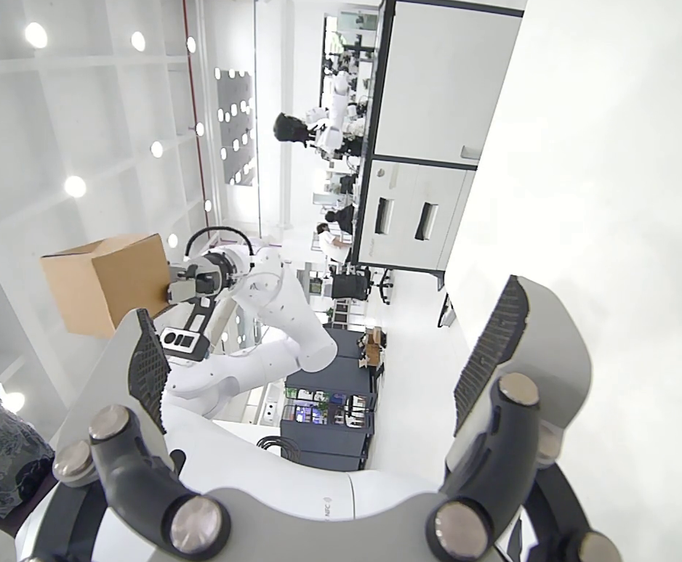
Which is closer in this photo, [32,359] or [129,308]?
[129,308]

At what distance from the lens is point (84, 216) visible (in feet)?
12.245

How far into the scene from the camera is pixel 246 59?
5.679m

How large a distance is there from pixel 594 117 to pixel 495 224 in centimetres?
23.9

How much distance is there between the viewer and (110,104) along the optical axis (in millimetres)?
3915

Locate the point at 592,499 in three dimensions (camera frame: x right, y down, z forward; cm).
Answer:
(23.9, 21.0, 31.3)

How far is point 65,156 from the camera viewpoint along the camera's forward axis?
343.4 centimetres

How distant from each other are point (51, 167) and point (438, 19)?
4002 mm

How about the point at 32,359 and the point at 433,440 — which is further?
the point at 32,359

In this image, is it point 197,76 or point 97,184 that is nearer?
point 97,184

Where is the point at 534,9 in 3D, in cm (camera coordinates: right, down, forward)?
(30.8, -43.6, 53.9)

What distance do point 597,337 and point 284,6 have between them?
22.072 feet

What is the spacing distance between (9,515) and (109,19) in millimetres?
5076

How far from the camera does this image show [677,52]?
27.7 cm

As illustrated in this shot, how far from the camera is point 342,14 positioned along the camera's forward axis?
5.290m

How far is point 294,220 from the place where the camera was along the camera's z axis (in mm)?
6211

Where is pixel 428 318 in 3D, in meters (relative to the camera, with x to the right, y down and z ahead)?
(0.759, 0.343, 3.151)

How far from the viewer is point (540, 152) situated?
1.608 ft

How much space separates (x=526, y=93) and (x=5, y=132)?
4.042 m

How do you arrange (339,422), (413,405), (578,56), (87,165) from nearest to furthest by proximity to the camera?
(578,56) → (413,405) → (87,165) → (339,422)

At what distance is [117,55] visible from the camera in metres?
3.887

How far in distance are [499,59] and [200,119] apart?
19.674 feet

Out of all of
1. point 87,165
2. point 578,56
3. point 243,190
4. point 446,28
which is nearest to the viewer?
point 578,56
